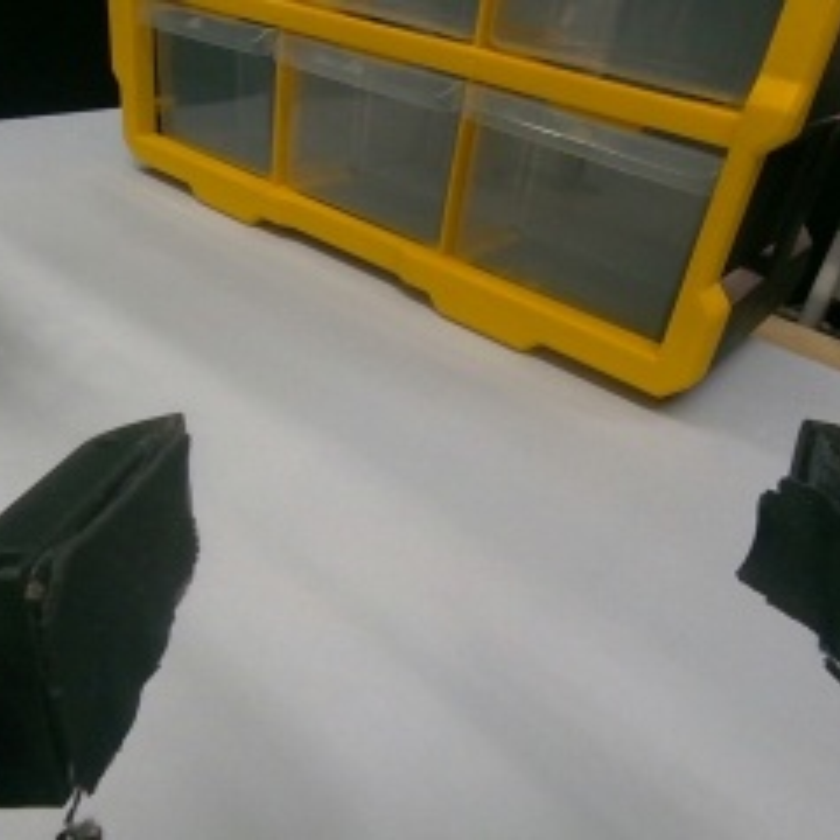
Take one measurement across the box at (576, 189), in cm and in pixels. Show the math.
Real size: about 7.7 cm
Opposite edges: (545, 291), (598, 120)
Apparent size = sqrt((598 - 545)^2 + (291 - 120)^2) = 179 px
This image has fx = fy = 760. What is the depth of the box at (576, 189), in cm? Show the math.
Distance = focal length * real size / apparent size = 760 * 7.7 / 179 = 32.7 cm
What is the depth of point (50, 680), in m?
0.065
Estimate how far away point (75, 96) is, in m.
0.629
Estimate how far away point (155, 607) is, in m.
0.085
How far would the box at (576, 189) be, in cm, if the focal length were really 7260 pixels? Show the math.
Distance = focal length * real size / apparent size = 7260 * 7.7 / 179 = 312.3 cm
